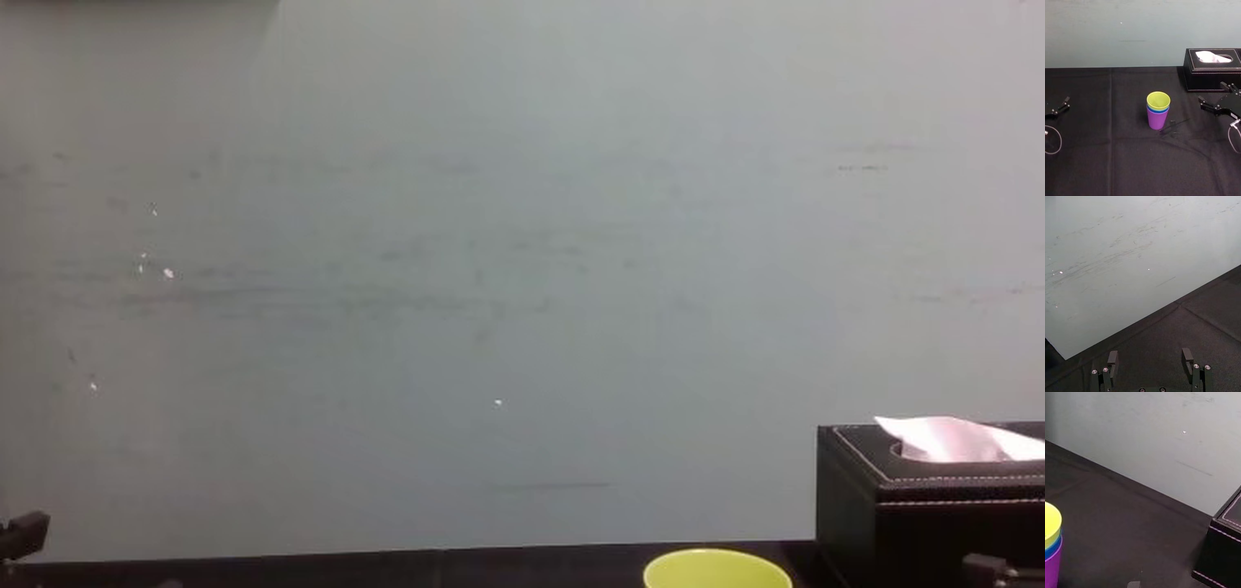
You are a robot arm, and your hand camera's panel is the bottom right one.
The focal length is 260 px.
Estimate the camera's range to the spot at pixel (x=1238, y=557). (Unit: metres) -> 0.268 metres.
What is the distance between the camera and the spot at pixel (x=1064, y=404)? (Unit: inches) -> 36.6 inches.
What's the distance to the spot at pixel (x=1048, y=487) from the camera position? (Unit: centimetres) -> 45.6 centimetres.
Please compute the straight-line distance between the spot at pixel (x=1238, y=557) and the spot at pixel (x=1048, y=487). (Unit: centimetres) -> 33.0 centimetres.
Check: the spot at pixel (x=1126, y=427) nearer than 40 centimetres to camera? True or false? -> False.
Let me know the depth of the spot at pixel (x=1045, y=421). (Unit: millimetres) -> 1019 millimetres.
